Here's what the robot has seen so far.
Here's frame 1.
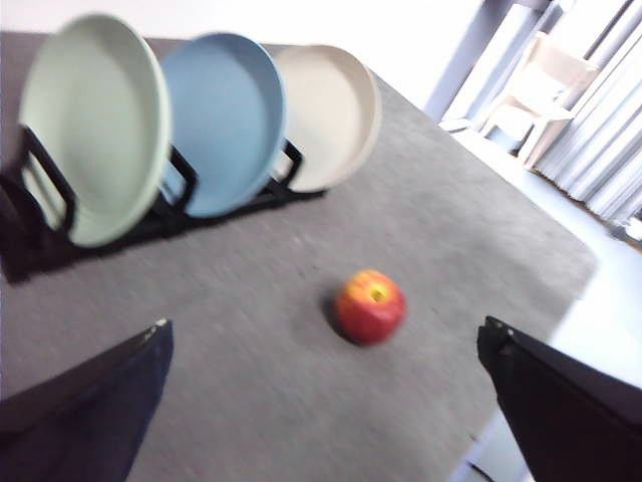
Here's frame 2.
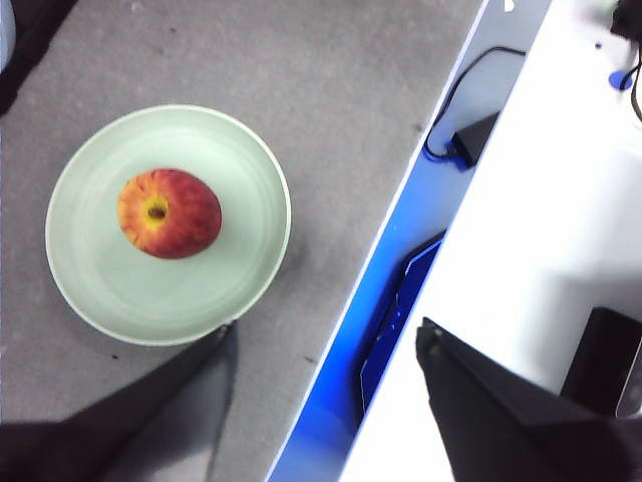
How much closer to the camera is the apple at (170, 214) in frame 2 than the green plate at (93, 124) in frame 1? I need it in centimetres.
11.3 centimetres

